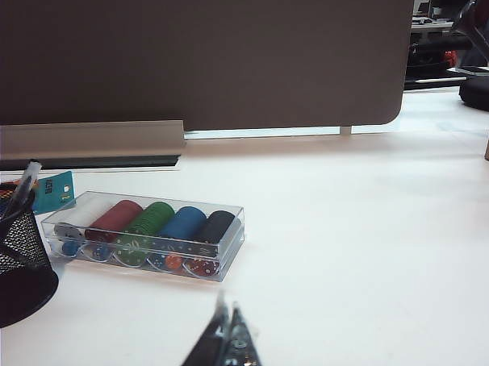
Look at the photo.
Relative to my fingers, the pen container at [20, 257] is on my left.
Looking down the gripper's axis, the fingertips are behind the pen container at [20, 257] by 164 mm.
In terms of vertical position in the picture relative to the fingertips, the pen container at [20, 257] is further up.
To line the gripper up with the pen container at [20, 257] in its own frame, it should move 202 mm left and 146 mm down.
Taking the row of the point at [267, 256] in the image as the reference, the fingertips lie below it.
